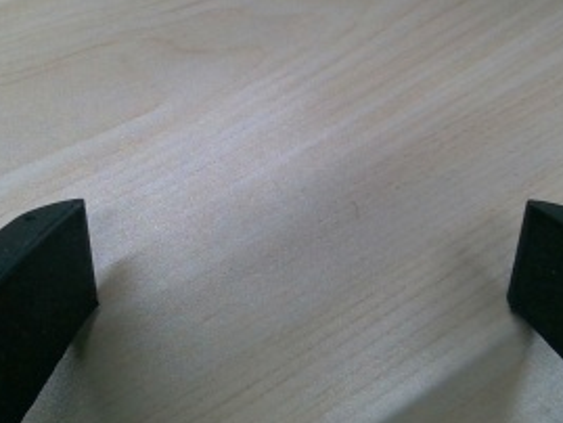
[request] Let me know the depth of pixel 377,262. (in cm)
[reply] Pixel 377,262 has a depth from the camera of 9.7 cm.
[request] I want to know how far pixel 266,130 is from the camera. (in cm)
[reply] Pixel 266,130 sits 11.0 cm from the camera.
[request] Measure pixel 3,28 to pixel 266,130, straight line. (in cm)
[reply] The distance from pixel 3,28 to pixel 266,130 is 8.1 cm.
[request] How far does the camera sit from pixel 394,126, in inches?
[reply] The z-distance from the camera to pixel 394,126 is 4.4 in.
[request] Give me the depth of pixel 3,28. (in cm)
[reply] The distance from the camera to pixel 3,28 is 12.1 cm.
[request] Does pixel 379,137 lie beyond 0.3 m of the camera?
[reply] no
